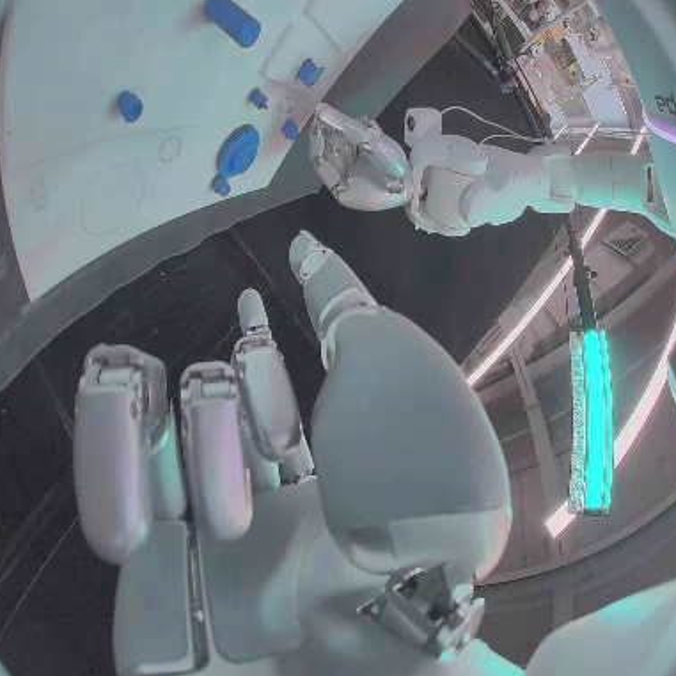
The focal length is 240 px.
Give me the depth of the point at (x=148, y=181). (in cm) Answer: That's 16.2 cm.
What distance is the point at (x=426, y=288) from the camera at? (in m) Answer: Depth: 1.118 m.
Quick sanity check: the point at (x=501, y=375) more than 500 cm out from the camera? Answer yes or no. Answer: no
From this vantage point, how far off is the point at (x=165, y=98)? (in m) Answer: It's about 0.110 m away.
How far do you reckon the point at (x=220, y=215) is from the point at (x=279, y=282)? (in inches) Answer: Straight line: 26.3 in.
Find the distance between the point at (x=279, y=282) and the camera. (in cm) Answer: It's about 101.9 cm away.
